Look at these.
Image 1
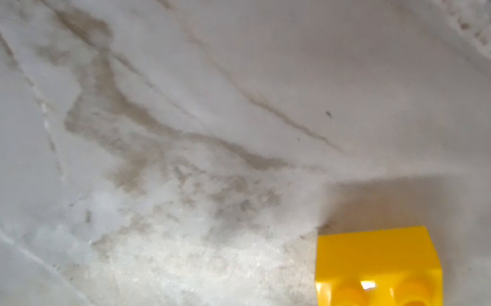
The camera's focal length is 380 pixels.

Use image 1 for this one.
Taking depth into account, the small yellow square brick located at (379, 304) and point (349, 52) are 6.0 centimetres apart.
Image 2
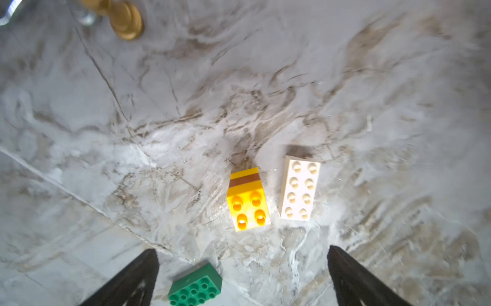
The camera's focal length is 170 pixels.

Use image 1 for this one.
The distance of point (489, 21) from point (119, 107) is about 9.6 centimetres.
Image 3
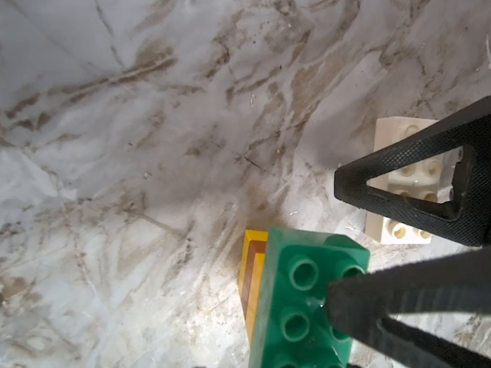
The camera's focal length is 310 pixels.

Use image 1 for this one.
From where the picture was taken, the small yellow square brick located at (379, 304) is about 9.1 centimetres away.
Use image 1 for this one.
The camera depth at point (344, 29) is 8.9 centimetres.
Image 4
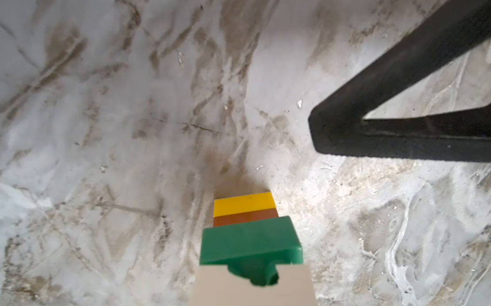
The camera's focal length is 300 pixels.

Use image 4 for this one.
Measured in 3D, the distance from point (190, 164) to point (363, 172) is 9.6 centimetres.
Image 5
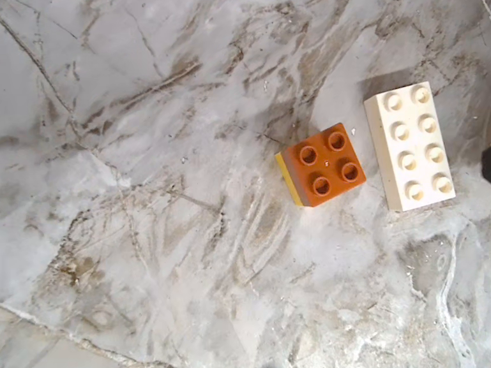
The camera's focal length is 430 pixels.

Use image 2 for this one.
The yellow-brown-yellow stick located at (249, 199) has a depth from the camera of 14.5 centimetres.
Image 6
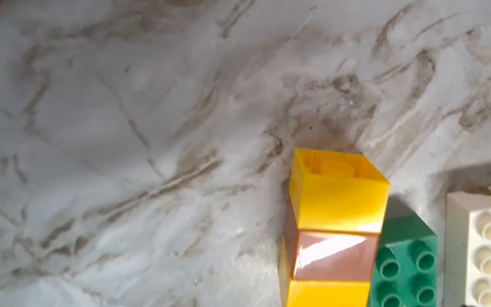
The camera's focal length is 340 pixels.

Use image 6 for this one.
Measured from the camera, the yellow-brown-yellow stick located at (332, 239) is 12.2 centimetres away.
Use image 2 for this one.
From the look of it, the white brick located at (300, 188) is 18.2 centimetres from the camera.
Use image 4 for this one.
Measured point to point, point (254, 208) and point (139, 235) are 7.1 centimetres apart.
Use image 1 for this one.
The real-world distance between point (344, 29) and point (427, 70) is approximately 2.3 centimetres.
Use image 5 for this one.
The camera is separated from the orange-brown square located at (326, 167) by 22.4 centimetres.
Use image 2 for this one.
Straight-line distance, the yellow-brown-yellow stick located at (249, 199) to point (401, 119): 18.3 centimetres.
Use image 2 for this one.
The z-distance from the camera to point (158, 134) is 19.0 centimetres.
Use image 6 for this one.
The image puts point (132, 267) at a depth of 16.1 centimetres.
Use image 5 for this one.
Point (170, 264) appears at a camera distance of 25.3 centimetres.
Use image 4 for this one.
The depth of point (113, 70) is 14.4 centimetres.
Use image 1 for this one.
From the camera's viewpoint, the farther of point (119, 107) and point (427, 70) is point (119, 107).
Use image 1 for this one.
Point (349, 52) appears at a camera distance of 9.1 centimetres.
